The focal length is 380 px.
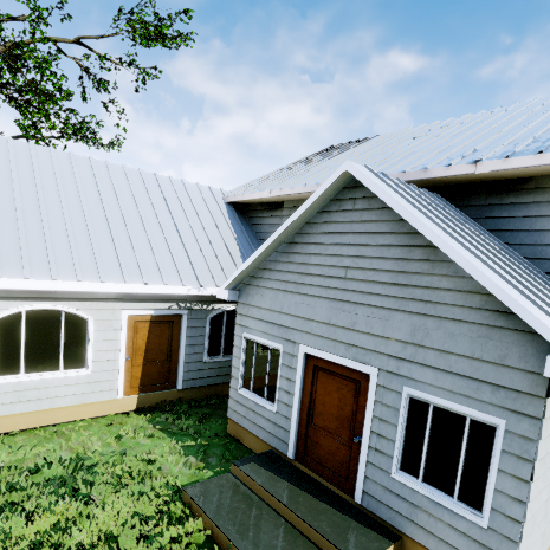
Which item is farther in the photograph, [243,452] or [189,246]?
[189,246]

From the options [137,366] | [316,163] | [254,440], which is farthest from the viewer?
[316,163]

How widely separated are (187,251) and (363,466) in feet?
23.5

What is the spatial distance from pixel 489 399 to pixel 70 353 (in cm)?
830

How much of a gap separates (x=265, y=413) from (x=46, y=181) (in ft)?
25.6

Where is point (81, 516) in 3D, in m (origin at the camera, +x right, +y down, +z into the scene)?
(-2.92, 3.64, 5.38)

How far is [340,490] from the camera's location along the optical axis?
20.1ft

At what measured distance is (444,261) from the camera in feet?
16.9

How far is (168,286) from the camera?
9349 mm

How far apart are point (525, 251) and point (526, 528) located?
4694mm

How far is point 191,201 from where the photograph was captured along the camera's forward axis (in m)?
12.5

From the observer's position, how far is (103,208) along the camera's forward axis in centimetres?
1005

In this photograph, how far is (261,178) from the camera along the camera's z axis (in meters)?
15.0

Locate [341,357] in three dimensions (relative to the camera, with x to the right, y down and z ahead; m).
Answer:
(1.11, 1.41, 6.27)

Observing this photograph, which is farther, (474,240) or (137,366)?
(137,366)

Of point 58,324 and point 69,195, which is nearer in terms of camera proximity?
point 58,324

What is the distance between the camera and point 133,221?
33.8ft

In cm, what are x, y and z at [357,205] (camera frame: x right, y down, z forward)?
(135, -111, 629)

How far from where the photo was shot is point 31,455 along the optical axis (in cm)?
685

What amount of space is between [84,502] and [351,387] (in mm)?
4928

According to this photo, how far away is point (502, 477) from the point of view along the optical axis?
4339mm

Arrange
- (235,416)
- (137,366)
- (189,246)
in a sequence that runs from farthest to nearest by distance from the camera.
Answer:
(189,246), (137,366), (235,416)

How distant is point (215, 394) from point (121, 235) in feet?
17.1
